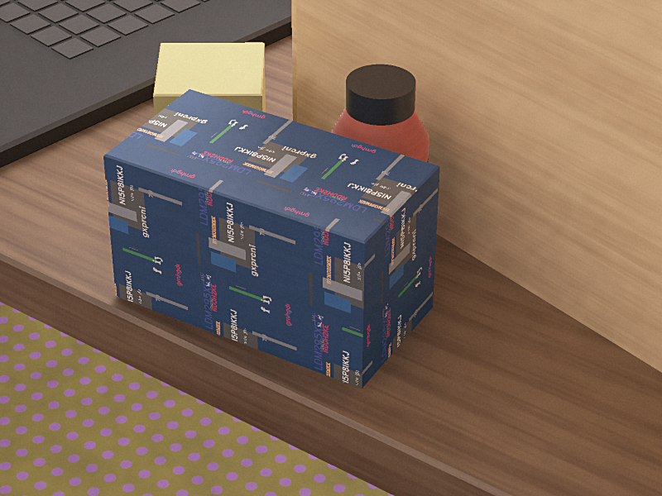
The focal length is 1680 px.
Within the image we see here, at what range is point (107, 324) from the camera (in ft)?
2.443

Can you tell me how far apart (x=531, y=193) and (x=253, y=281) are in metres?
0.128

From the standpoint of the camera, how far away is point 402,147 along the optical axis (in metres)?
0.719

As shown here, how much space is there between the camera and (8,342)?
6.707 feet

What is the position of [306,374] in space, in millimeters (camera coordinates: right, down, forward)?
(-10, 53, 702)

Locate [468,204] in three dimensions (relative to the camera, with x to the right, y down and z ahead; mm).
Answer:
(62, -20, 759)

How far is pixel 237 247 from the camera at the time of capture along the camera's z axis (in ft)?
2.258

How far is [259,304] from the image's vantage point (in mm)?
699

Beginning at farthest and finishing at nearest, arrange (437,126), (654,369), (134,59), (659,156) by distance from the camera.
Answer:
(134,59), (437,126), (654,369), (659,156)

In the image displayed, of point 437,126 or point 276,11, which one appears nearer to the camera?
point 437,126

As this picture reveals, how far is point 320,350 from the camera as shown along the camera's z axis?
0.695 m

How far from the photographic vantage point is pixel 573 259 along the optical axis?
28.31 inches

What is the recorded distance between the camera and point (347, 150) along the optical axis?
27.72 inches

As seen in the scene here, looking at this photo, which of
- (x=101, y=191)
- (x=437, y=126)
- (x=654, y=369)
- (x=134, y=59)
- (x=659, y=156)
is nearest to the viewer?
(x=659, y=156)

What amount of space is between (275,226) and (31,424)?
131.0 cm

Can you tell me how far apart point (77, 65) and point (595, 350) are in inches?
13.10

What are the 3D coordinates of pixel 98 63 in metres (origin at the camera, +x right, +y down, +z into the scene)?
(-0.124, -0.098, 0.892)

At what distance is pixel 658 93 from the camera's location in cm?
64.4

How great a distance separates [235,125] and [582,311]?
0.558ft

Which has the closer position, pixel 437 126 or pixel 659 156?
pixel 659 156

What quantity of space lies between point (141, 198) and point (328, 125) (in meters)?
0.145

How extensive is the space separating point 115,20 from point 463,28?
281 mm

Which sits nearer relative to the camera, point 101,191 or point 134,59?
point 101,191
